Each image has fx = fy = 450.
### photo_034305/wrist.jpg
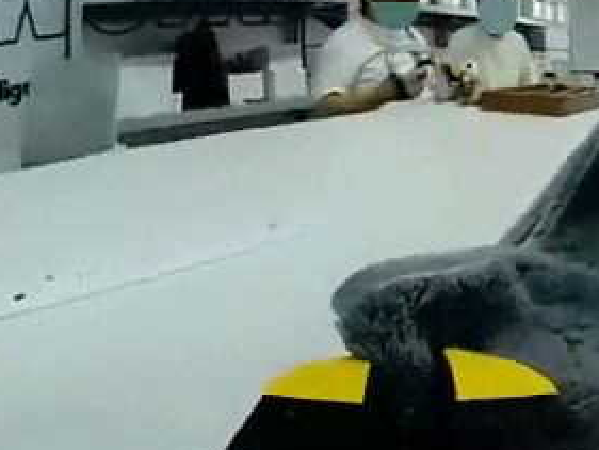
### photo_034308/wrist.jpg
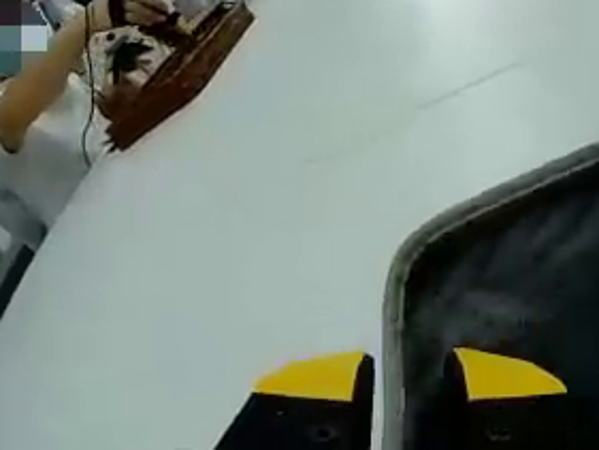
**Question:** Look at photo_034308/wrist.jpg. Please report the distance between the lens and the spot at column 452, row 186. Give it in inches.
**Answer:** 7.6 inches, roughly.

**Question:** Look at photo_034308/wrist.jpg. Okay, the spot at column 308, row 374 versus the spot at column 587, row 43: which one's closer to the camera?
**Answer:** The spot at column 308, row 374 is closer.

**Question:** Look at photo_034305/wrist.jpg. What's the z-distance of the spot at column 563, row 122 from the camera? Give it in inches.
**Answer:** Around 34.3 inches.

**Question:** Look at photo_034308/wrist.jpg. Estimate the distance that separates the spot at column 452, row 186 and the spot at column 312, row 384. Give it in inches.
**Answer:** They're about 5.0 inches apart.

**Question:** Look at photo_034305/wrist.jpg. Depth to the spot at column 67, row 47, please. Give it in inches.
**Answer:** The depth is 80.9 inches.

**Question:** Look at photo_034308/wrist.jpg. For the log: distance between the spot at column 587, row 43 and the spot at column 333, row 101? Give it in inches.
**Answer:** Looks like 8.0 inches.

